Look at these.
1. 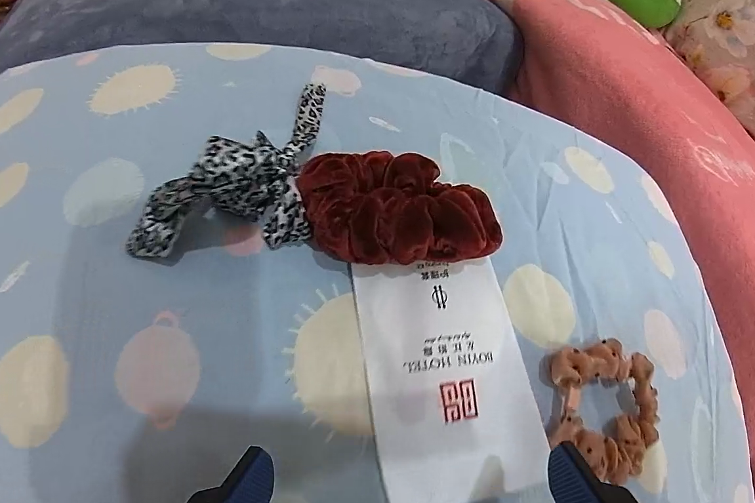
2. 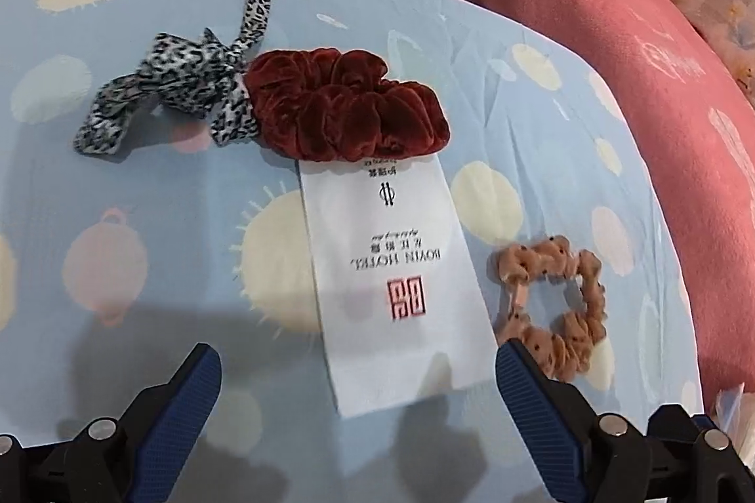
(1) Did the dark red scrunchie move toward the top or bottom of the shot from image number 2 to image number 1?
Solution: Bottom
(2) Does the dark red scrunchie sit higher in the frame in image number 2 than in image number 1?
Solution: Yes
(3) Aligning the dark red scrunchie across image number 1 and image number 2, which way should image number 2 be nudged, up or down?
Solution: Down
